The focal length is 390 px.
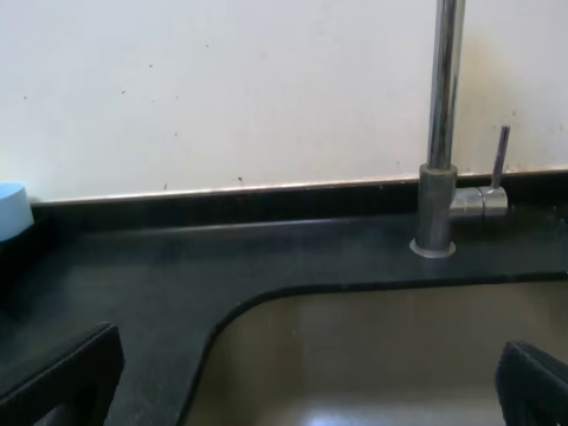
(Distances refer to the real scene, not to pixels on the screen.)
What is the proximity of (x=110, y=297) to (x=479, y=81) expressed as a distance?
1.543 feet

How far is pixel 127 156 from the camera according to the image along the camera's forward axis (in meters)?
0.50

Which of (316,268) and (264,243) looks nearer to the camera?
(316,268)

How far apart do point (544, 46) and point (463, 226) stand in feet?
0.72

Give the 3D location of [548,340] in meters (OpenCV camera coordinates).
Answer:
(0.273, 0.132, 0.380)

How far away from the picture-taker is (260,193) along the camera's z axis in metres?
0.49

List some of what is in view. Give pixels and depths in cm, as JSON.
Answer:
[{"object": "tap", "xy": [443, 118], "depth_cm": 35.5}]

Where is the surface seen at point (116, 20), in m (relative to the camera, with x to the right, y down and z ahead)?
(-0.182, -0.210, 0.435)

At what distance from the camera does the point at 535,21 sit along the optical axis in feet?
1.33

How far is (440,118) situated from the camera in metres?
0.36

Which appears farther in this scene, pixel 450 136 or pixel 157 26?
pixel 157 26

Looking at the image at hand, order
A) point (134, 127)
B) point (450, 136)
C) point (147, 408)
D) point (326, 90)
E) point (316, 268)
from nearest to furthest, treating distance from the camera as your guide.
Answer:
point (147, 408) < point (450, 136) < point (316, 268) < point (326, 90) < point (134, 127)

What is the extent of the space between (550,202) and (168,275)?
1.532 ft

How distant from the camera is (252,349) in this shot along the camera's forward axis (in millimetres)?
377

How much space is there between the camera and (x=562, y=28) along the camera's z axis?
16.02 inches

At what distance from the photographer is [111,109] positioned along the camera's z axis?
18.72 inches

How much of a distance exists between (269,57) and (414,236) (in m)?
0.26

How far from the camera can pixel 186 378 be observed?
29.7 centimetres
